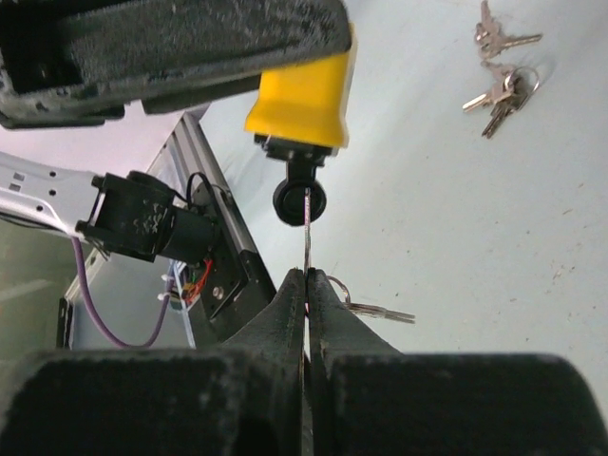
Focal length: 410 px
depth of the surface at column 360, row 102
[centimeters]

Roughly 40.5 cm from the viewpoint.

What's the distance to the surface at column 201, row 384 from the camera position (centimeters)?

About 3.3 cm.

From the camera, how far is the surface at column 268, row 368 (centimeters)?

About 3.9 cm.

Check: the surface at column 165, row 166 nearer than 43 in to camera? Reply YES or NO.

YES

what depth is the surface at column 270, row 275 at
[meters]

Estimated at 0.425 m.

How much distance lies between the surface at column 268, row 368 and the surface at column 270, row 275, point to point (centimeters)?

It's about 38.9 cm.

